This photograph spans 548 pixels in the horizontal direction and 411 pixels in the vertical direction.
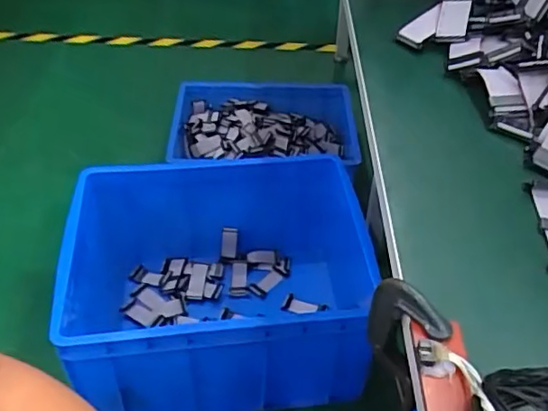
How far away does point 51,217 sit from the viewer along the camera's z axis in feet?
5.97

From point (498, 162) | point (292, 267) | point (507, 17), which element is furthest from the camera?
point (292, 267)

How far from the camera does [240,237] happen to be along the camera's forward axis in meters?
1.44

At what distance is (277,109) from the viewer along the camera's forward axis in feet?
5.74

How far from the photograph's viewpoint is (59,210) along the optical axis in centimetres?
179.8

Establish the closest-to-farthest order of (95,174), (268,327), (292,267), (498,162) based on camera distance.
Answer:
(498,162) → (268,327) → (95,174) → (292,267)

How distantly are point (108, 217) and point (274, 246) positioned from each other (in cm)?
39.6

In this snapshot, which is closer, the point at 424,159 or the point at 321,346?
the point at 424,159

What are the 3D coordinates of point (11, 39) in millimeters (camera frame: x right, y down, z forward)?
(-1057, -671, 2384)

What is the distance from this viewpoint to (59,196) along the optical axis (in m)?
1.80

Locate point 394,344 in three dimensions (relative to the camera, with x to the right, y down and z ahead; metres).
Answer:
(0.089, 0.102, 0.440)

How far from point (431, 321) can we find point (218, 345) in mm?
641

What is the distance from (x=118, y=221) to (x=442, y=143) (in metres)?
0.92

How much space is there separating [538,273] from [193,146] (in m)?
1.29

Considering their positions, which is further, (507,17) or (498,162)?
(507,17)

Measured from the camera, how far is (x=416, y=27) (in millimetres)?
670

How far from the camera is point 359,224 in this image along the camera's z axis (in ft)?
4.26

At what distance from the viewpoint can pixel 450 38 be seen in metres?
0.65

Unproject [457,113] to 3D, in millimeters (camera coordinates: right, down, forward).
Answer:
(185, -93, 589)

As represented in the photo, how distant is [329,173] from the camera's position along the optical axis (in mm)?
1260

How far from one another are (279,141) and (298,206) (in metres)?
0.35

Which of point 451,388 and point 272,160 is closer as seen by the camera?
point 451,388

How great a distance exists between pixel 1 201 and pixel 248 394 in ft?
3.95
